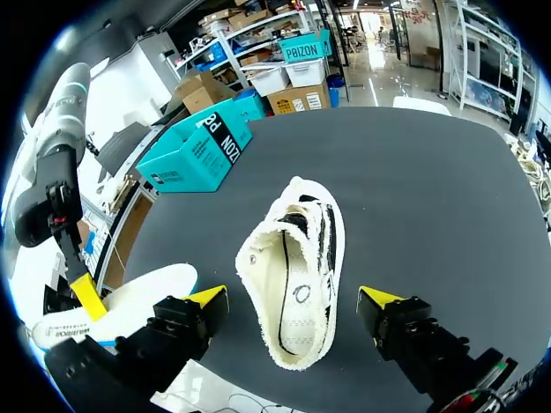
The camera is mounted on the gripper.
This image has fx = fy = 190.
[request] What's the z-distance of the point at [428, 121] from the camera?
Options: 332 mm | 235 mm | 468 mm | 167 mm
[reply] 332 mm
[request] Guess how far the point at [436, 246] is from the lens.
Options: 185 mm | 271 mm
[reply] 185 mm
[request] Could you estimate how far the point at [354, 200] is from the camera?
Options: 161 mm | 285 mm
[reply] 285 mm
[request] What is the depth value of the point at [351, 254]?
Options: 236 mm | 161 mm | 110 mm
[reply] 236 mm
[request] Can you tell if the point at [242, 225] is more than 710 mm away from the camera?
Options: No | Yes
[reply] No
[request] is the point at [413, 308] nearer to camera compared to the point at [402, 253]
Options: Yes | No
[reply] Yes
[request] The point at [436, 246] to the point at [354, 200], how far?
Options: 154 mm | 332 mm | 715 mm
[reply] 154 mm
